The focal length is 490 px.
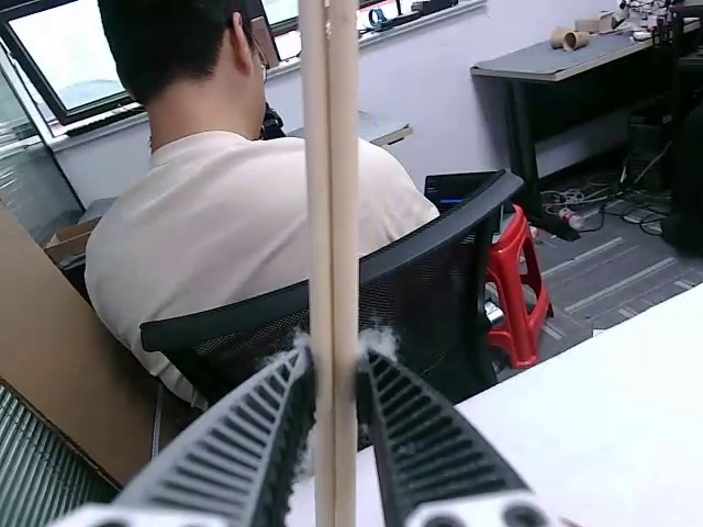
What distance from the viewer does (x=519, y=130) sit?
2348 millimetres

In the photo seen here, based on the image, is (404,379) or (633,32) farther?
(633,32)

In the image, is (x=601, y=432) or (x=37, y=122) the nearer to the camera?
(x=601, y=432)

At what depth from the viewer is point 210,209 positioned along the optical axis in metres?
0.600

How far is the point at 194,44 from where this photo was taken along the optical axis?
616 mm

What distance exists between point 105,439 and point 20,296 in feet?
1.250

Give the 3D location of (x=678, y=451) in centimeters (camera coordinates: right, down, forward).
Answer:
(27.8, 16.0, 42.3)

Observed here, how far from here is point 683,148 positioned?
188.5 cm

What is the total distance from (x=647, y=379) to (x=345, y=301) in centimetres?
48.7

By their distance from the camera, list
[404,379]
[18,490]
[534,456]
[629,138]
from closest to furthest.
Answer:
[404,379], [534,456], [18,490], [629,138]

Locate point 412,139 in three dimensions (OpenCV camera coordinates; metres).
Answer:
(0.290, -0.598, 2.383)

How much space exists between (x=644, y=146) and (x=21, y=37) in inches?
101.82

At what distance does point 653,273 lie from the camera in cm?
188.8

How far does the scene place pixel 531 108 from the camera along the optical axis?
230.6 cm

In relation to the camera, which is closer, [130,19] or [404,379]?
[404,379]

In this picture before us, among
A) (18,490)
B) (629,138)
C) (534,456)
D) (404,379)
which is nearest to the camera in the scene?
(404,379)

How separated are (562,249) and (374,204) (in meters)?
1.801

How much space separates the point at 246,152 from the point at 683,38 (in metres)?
2.142

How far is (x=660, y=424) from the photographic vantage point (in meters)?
0.449

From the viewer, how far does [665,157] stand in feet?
7.215

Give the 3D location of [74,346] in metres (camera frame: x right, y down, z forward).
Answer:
(-0.681, 0.201, 1.221)

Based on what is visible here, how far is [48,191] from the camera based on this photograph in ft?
5.545

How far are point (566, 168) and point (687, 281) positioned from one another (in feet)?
3.179
